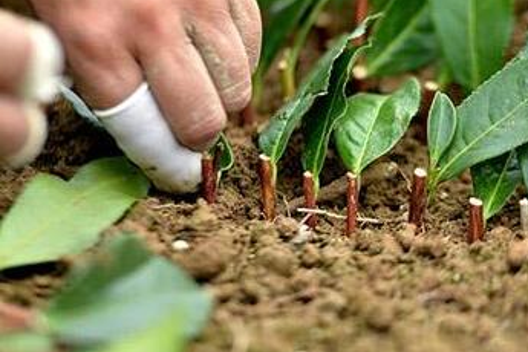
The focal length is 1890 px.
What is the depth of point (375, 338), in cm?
52.8
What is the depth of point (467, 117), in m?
0.631
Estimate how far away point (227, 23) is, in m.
0.601
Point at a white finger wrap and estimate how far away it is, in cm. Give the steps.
Location: (152, 143)
Opposite edges: (118, 104), (193, 190)
Span in pixels = √((193 − 118)² + (190 − 104)²) = 114 px
Real span ≈ 3.5 cm
Distance from the camera = focal length × real span ÷ span in pixels = 1890 × 3.5 ÷ 114 = 58.0 cm
